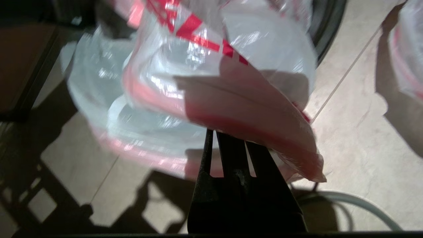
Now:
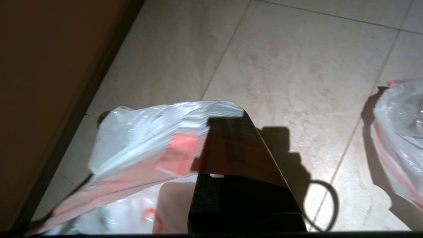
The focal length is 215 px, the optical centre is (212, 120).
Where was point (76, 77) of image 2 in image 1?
out of view
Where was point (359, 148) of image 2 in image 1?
[370, 58]
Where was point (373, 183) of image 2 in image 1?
[375, 91]
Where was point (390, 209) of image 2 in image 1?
[384, 115]
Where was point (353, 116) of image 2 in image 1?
[372, 26]
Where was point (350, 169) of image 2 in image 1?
[356, 77]
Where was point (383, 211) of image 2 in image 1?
[377, 117]
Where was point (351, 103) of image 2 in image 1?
[375, 11]
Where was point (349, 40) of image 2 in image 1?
out of view
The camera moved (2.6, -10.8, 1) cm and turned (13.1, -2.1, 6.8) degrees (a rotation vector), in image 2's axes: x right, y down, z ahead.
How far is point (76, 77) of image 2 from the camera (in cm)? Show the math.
Same point in image 1: out of view, so can't triangulate
Depth ≈ 55.6 cm
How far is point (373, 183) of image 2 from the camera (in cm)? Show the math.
Same point in image 1: (375, 91)
Lens distortion: small
Corrected for the turn = (375, 91) rotated by (-13.1, 2.1, -6.8) degrees = (383, 120)
Parallax in y = 120 - 183 = -63 px
Pixels from centre = 120 - 120 = 0 px
Depth = (focal length * move down - pixels from centre * move ahead) / parallax = (215 * (-10.8) - 0 * 1) / (-63) = (-2322 - 0) / (-63) = -2322 / (-63) = 36.9 cm
